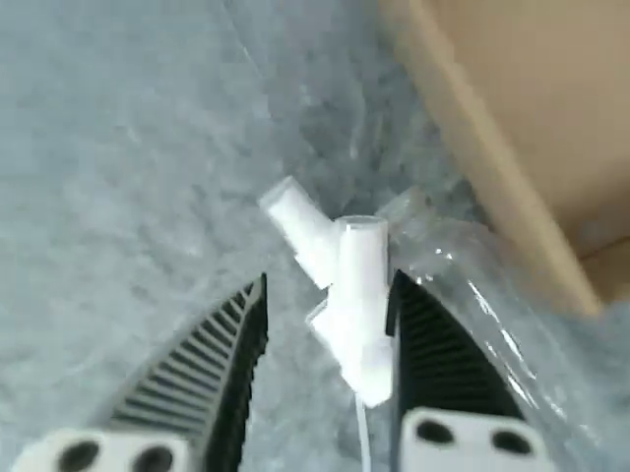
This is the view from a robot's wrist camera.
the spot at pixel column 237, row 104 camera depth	20.2 cm
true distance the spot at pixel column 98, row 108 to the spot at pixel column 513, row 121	19.0 cm
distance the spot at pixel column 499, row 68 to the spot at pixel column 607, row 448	16.1 cm
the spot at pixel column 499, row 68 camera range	19.0 cm
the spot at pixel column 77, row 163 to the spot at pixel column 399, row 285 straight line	17.3 cm
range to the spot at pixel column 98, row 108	21.5 cm
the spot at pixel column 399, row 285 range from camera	12.9 cm
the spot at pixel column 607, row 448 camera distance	17.5 cm
